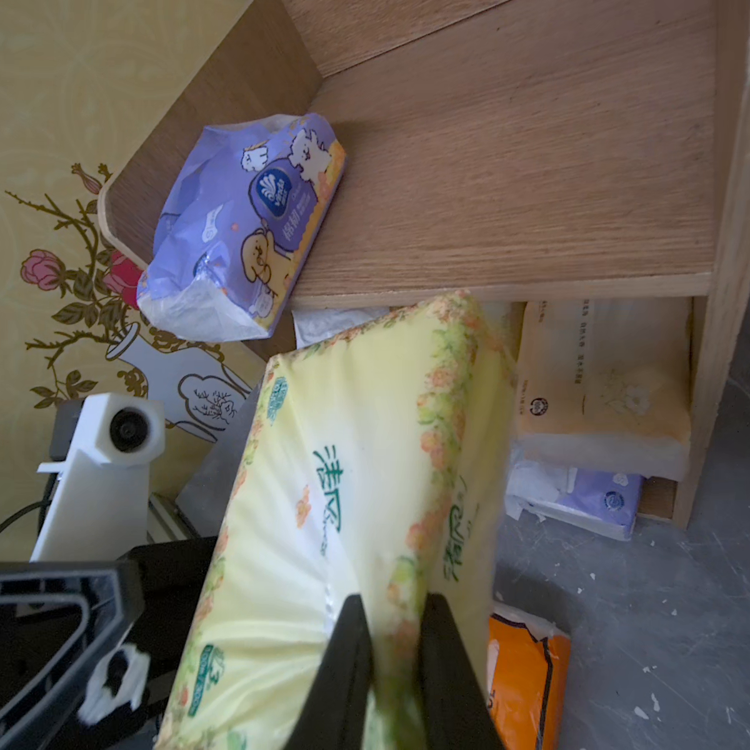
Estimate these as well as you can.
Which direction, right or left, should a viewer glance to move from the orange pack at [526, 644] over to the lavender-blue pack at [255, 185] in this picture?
left
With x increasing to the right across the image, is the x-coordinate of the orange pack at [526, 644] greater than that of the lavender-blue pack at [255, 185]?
yes
